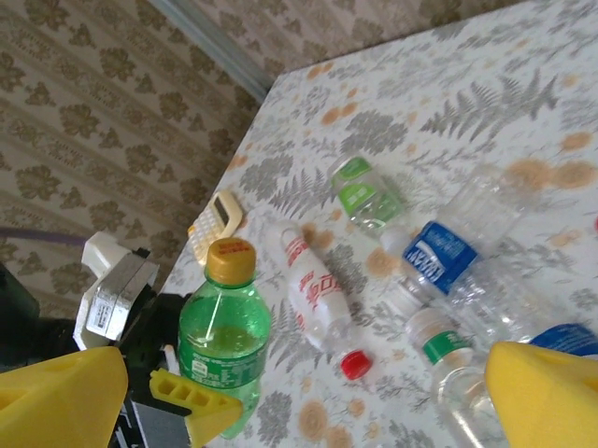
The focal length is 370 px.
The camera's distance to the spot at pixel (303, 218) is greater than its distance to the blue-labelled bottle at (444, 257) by 25.0 centimetres.
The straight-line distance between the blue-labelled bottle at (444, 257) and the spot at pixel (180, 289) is 55.7 centimetres.
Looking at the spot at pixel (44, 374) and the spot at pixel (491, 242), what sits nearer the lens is the spot at pixel (44, 374).
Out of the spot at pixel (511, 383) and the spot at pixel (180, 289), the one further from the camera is the spot at pixel (180, 289).
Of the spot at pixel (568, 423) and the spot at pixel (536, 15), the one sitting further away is the spot at pixel (536, 15).
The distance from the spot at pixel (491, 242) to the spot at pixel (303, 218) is 29.1 centimetres.
